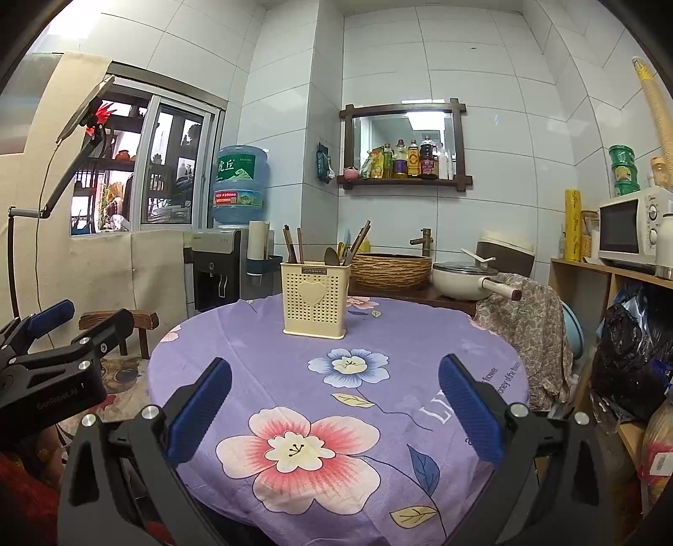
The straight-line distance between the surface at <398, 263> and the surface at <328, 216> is 0.60 m.
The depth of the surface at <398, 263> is 1.02 m.
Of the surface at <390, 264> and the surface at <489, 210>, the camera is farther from the surface at <489, 210>.
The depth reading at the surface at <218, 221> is 1.14 m.
